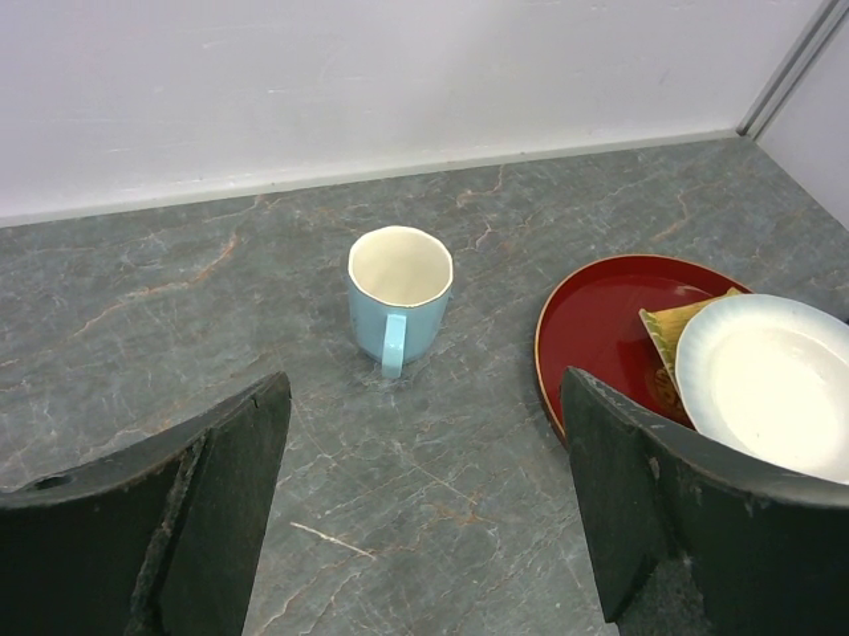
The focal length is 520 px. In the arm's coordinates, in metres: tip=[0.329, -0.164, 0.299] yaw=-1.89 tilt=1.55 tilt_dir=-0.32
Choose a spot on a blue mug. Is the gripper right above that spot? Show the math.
Blue mug: at (399, 265)
Going straight down, the gripper lands at: (386, 590)
Gap right in the image ≈ -0.005 m (measured in the arm's xy plane; from this camera angle, the point appears right of the landing spot)
Gap up in the image ≈ 0.231 m
Image right, in the arm's axes = (cos(yaw), sin(yaw)) = (cos(-1.89), sin(-1.89)) = (-0.314, -0.949)
Image up, in the arm's axes = (-sin(yaw), cos(yaw)) = (0.949, -0.314)
Move = gap right × image right + gap up × image up = -0.005 × (-0.314, -0.949) + 0.231 × (0.949, -0.314) = (0.221, -0.068) m
Goal = tip + move = (0.329, -0.164) + (0.221, -0.068) = (0.550, -0.232) m
Distance to move = √(0.221² + (-0.068)²) = 0.231 m
Lined up (within 0.02 m)? 0.231 ≥ 0.02, so no
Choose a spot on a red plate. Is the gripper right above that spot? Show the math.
Red plate: at (590, 330)
Going straight down, the gripper lands at: (386, 590)
Gap right in the image ≈ 0.193 m
Gap up in the image ≈ 0.241 m
Image right, in the arm's axes = (cos(yaw), sin(yaw)) = (cos(-1.89), sin(-1.89)) = (-0.314, -0.949)
Image up, in the arm's axes = (-sin(yaw), cos(yaw)) = (0.949, -0.314)
Move = gap right × image right + gap up × image up = 0.193 × (-0.314, -0.949) + 0.241 × (0.949, -0.314) = (0.168, -0.259) m
Goal = tip + move = (0.329, -0.164) + (0.168, -0.259) = (0.497, -0.423) m
Distance to move = √(0.168² + (-0.259)²) = 0.309 m
Lined up (within 0.02 m)? 0.309 ≥ 0.02, so no
